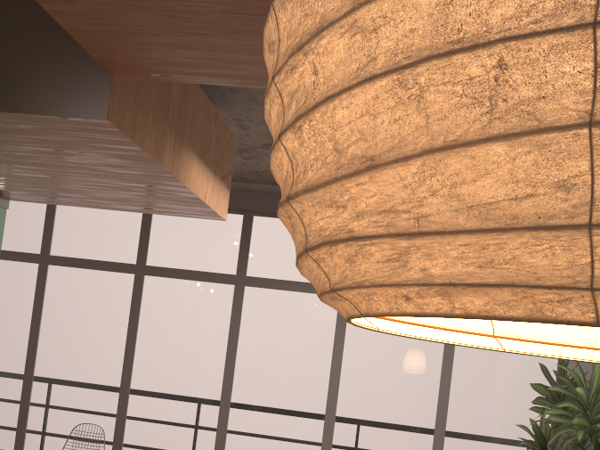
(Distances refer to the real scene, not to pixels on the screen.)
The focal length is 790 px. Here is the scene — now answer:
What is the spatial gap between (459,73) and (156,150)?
3724mm

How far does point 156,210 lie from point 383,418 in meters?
3.17

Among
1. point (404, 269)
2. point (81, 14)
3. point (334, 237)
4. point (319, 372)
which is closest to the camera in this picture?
point (404, 269)

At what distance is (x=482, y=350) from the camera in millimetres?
7166

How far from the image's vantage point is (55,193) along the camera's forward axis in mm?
5121

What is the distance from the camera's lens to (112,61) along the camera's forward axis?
312cm

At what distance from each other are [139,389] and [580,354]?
24.2 ft

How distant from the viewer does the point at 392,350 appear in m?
7.27

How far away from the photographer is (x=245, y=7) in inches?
99.0

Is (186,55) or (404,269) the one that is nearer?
(404,269)

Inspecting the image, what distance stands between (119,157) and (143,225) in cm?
399

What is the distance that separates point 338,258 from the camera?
316mm

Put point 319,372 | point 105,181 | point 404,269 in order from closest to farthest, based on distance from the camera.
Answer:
point 404,269, point 105,181, point 319,372

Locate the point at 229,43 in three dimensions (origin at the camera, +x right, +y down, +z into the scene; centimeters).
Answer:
(-24, -62, 280)

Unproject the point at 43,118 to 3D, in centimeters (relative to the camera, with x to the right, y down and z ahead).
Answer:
(-108, -44, 338)

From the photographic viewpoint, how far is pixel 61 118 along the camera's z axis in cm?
334

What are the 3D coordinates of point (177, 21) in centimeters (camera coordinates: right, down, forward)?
(-40, -66, 268)

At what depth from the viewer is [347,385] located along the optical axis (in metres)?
7.27

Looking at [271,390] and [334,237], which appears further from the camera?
[271,390]

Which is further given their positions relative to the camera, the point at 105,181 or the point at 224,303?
the point at 224,303

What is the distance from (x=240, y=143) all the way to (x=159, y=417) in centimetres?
285

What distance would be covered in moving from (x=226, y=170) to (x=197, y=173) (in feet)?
2.21

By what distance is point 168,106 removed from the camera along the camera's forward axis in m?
4.02
